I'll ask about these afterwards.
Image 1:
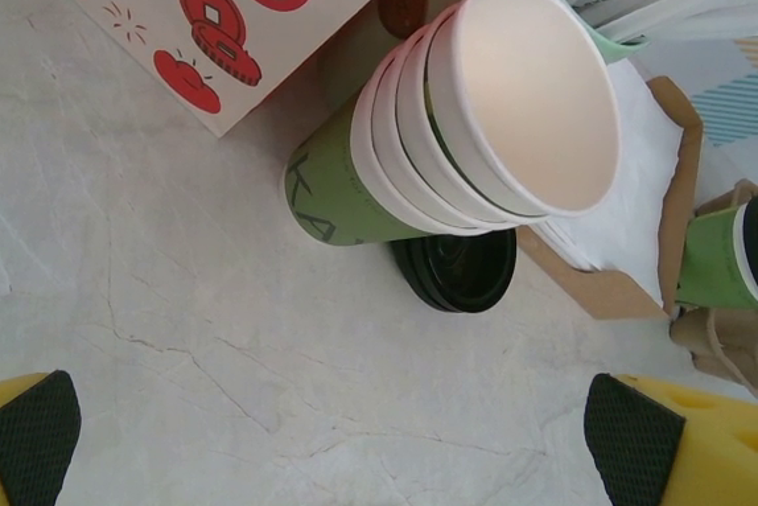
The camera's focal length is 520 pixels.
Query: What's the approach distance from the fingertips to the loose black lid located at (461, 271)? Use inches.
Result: Approximately 8.3 inches.
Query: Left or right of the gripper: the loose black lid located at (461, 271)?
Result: My answer: right.
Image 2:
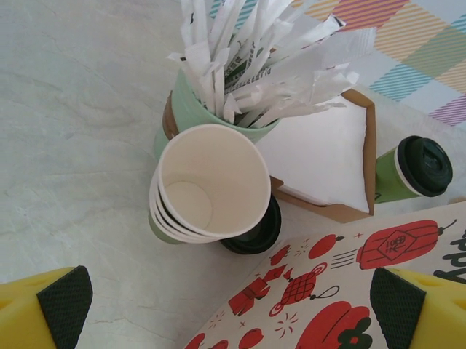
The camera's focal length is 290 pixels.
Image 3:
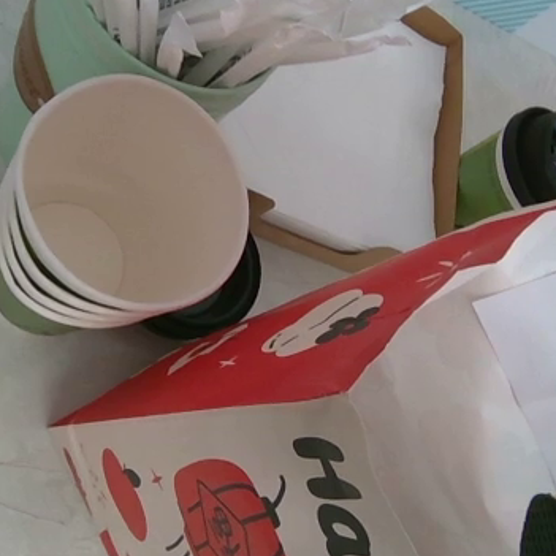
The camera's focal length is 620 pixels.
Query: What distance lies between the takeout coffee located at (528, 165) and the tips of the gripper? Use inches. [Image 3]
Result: It measures 15.5 inches.
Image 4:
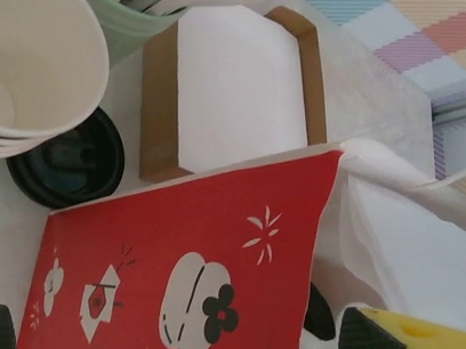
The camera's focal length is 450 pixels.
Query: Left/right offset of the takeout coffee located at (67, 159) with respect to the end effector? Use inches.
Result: Probably 3.2 inches left.
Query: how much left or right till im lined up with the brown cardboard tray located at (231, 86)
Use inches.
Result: Just about 2.2 inches right.
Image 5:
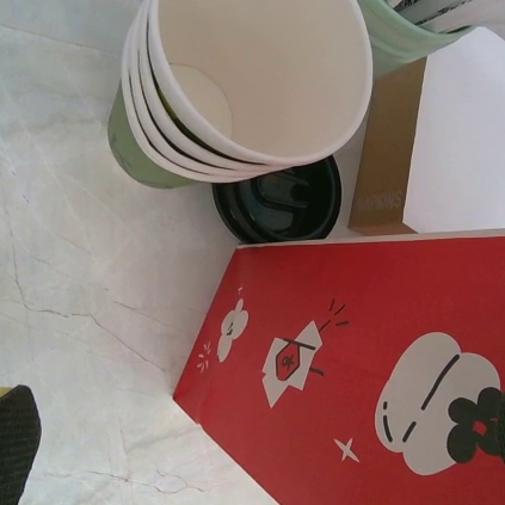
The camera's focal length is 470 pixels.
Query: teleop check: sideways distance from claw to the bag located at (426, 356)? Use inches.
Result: From here, 2.1 inches right.
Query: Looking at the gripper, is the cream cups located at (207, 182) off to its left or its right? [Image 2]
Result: Left, as far as I can tell.
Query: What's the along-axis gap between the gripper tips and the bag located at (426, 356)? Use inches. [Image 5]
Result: 2.2 inches forward.
